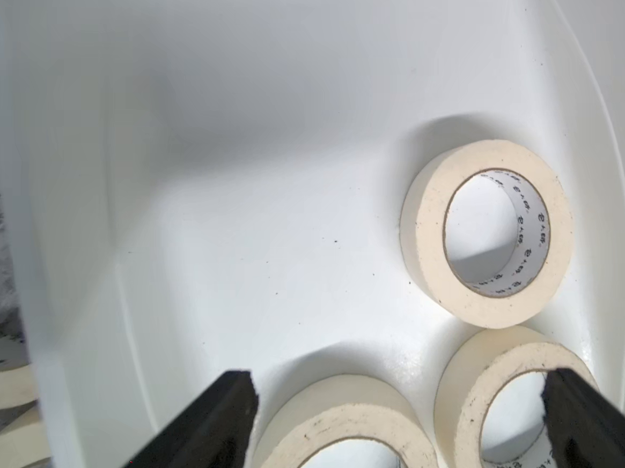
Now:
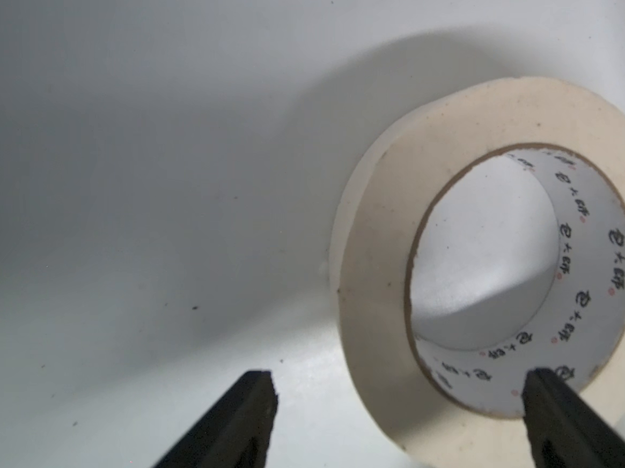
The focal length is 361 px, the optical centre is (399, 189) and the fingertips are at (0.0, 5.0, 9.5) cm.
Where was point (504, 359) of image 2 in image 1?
[487, 285]
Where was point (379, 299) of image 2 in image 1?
[432, 229]
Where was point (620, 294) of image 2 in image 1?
[543, 245]
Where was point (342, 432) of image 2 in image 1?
[402, 316]
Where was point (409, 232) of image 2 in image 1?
[445, 201]
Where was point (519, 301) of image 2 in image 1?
[497, 257]
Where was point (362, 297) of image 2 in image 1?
[427, 228]
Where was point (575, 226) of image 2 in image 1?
[524, 216]
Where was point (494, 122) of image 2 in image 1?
[483, 157]
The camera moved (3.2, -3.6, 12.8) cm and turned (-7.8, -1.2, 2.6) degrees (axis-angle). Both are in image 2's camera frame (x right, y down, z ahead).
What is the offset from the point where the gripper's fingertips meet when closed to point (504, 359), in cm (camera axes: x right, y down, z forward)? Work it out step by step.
Same point in image 1: (487, 285)
Lens distortion: small
With the camera's turn undone = (487, 285) rotated by (7.8, 1.2, -2.6) degrees = (496, 230)
Parallax in y = 230 - 359 = -129 px
Pixels from centre = 230 - 189 = 41 px
Depth = (focal length · move down - pixels from centre · move ahead) / parallax = (361 · (-3.6) - 41 · 12.8) / (-129) = (-1299.6 - 524.8) / (-129) = -1824.4 / (-129) = 14.1 cm
Right of the camera ≈ 4.1 cm
Down from the camera ≈ 6.2 cm
From the fingertips = (right, down, depth) - fingertips = (4.1, 6.2, 14.1) - (0.0, 5.0, 9.5) = (4.1, 1.2, 4.6) cm
Between the fingers? no
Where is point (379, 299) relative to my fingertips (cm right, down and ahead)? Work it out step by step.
Same point in image 1: (432, 229)
Lens distortion: small
With the camera's turn undone = (432, 229) rotated by (7.8, 1.2, -2.6) degrees = (440, 178)
Parallax in y = 178 - 299 = -121 px
Pixels from centre = 178 - 189 = -11 px
Depth = (focal length · move down - pixels from centre · move ahead) / parallax = (361 · (-3.6) - (-11) · 12.8) / (-121) = (-1299.6 - (-140.8)) / (-121) = -1158.8 / (-121) = 9.6 cm
Right of the camera ≈ -0.5 cm
Down from the camera ≈ 2.7 cm
From the fingertips = (right, down, depth) - fingertips = (-0.5, 2.7, 9.6) - (0.0, 5.0, 9.5) = (-0.5, -2.3, 0.1) cm
Between the fingers? no
